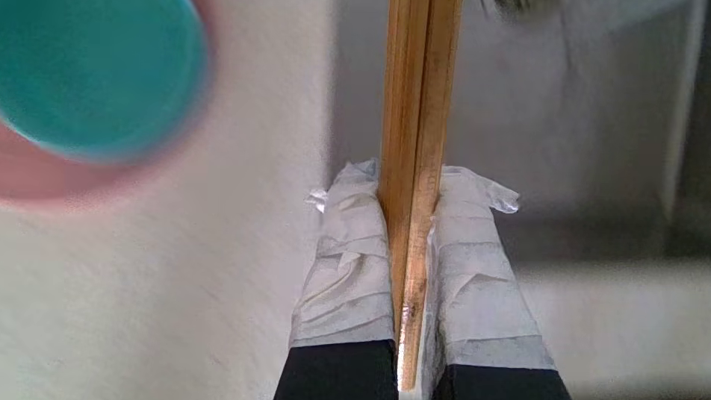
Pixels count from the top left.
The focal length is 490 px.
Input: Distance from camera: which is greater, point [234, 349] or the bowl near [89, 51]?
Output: My answer is point [234, 349].
